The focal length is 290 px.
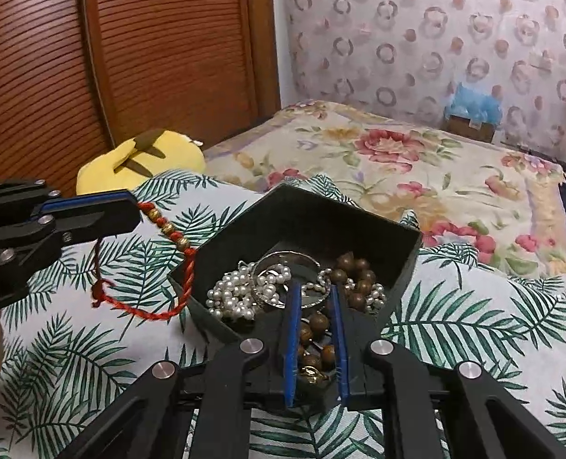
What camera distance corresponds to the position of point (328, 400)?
13.3 cm

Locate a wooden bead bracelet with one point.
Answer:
(313, 333)

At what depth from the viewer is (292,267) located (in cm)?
22.8

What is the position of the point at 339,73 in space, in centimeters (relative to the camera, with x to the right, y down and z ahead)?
(38.9, -115.7, 185.8)

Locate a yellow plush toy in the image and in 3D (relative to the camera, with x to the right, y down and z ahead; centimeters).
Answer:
(155, 154), at (-32.6, -18.5, 65.8)

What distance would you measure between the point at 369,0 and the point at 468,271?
1.993 metres

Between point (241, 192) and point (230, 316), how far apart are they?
0.597 feet

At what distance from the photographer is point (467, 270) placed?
0.207 m

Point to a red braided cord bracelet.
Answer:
[188,279]

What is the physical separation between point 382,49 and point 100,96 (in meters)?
1.725

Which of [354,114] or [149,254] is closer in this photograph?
[149,254]

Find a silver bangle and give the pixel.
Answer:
[288, 261]

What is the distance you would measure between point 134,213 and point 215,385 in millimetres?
96

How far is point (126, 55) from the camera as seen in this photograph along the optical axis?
686mm

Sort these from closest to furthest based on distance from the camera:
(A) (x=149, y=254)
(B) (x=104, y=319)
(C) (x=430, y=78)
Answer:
(B) (x=104, y=319) → (A) (x=149, y=254) → (C) (x=430, y=78)

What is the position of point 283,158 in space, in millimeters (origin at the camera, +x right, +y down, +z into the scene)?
(1, -245, 976)

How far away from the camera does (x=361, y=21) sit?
1.514 m

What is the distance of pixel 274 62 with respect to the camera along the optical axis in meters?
1.948

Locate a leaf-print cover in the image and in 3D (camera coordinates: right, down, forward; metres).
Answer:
(480, 326), at (0.148, 0.076, 0.170)

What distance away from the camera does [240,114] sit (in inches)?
48.67

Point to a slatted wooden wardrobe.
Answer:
(86, 47)

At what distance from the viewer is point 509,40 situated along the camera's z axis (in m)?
1.026

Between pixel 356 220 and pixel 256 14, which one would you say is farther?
pixel 256 14
